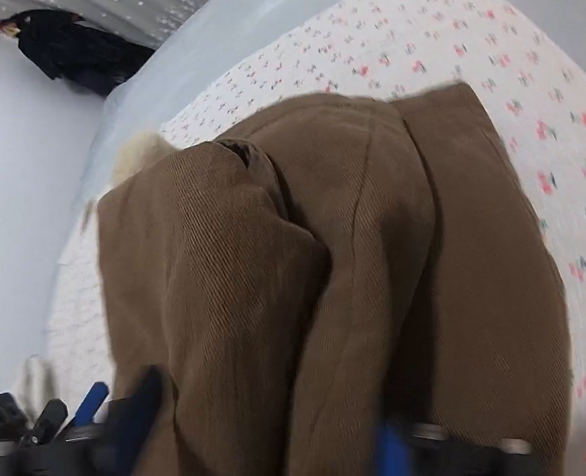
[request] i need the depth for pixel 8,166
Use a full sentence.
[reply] The depth of pixel 8,166 is 131.6 centimeters.
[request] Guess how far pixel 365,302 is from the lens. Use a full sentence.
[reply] From where the picture was taken, pixel 365,302 is about 10.6 centimeters away.
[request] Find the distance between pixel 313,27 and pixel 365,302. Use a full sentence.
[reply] The distance of pixel 313,27 from pixel 365,302 is about 48.9 centimeters.
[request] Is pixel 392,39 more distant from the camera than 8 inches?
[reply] Yes.
